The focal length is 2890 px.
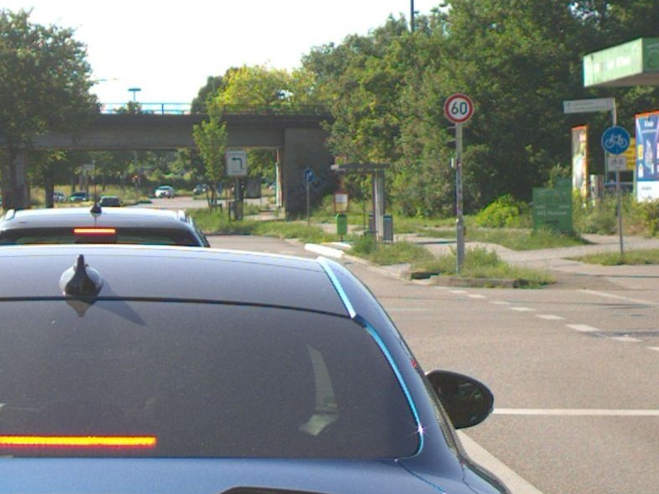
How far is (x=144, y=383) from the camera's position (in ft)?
15.3

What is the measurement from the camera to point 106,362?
204 inches

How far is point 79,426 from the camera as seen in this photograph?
4.66 meters

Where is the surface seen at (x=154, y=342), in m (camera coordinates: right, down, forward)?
(-0.29, 0.16, 4.81)

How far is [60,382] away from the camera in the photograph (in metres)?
4.70

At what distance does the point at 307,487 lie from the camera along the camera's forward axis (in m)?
4.91

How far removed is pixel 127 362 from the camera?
520cm

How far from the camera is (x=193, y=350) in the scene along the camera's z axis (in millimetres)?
5090

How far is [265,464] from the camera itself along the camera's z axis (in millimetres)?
4781

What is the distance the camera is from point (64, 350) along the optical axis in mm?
4740
